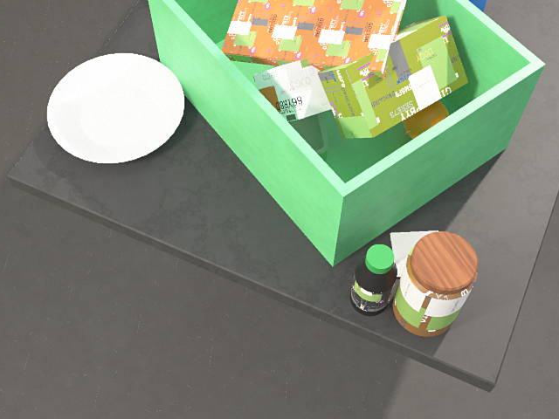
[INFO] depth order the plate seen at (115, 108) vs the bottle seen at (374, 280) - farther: plate
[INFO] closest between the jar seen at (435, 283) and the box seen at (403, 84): jar
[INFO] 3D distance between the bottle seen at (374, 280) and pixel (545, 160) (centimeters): 35
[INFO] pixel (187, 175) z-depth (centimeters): 101
